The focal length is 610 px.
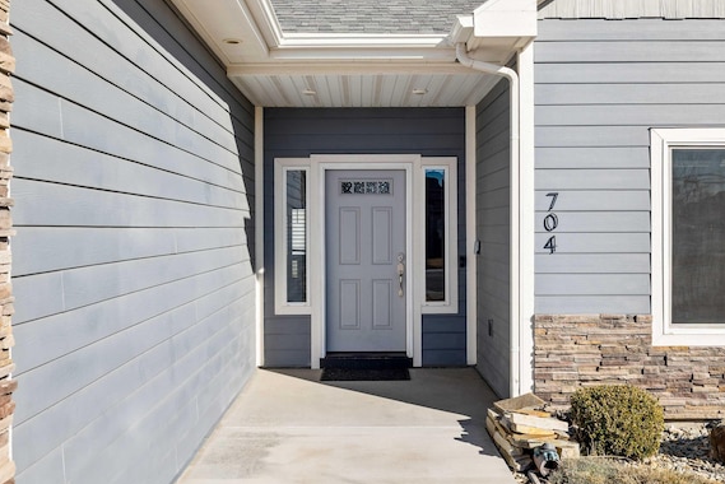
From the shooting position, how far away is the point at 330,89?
5.06m

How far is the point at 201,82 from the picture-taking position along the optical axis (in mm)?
3852

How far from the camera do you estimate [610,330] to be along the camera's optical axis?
162 inches

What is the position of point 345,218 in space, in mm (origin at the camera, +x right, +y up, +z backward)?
(-165, 235, -6079)

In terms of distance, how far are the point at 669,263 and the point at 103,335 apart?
3517 mm

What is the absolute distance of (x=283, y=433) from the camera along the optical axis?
160 inches

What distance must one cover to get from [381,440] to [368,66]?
2631 mm

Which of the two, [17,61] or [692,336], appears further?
[692,336]

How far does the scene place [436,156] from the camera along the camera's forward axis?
19.2 ft

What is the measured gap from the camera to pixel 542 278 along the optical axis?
412 centimetres

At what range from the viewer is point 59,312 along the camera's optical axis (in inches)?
79.9

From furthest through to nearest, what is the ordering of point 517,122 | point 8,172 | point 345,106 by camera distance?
point 345,106 > point 517,122 > point 8,172

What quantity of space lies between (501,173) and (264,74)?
194 centimetres

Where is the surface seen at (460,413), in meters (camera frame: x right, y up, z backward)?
(0.72, -1.25, -4.50)

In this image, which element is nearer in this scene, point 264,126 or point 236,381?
point 236,381

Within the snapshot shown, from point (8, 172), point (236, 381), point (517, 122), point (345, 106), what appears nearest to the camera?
point (8, 172)

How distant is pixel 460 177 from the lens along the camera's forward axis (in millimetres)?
5835

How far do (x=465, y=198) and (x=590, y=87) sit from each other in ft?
6.24

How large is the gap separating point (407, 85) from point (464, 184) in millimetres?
1280

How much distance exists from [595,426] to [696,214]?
1.62 m

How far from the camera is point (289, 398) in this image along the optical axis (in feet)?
16.0

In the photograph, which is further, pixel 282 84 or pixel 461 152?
pixel 461 152

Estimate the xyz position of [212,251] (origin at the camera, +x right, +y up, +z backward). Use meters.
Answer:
(-1.00, -0.06, -4.07)
